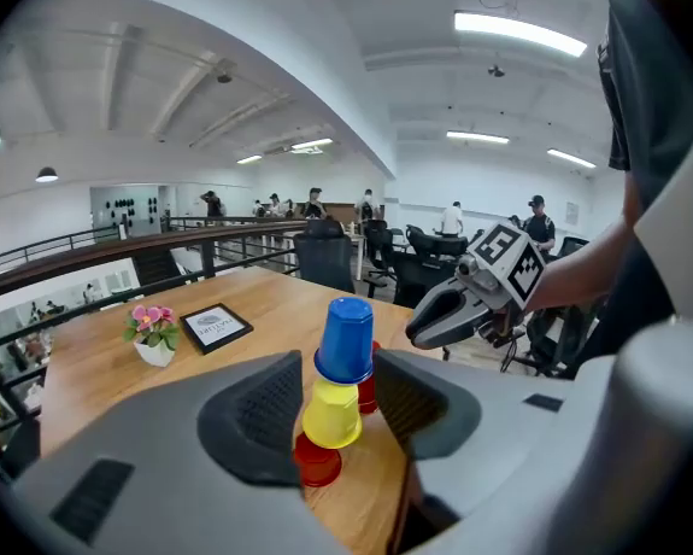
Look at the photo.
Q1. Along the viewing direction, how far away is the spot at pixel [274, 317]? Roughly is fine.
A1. 55 cm.

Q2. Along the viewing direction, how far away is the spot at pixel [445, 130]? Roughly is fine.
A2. 307 cm.

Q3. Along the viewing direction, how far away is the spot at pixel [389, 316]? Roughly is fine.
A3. 62 cm.

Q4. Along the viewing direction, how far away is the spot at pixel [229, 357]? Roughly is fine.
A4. 36 cm.

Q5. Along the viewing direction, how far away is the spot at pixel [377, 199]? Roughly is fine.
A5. 450 cm.

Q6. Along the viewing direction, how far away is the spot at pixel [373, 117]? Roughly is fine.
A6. 228 cm.

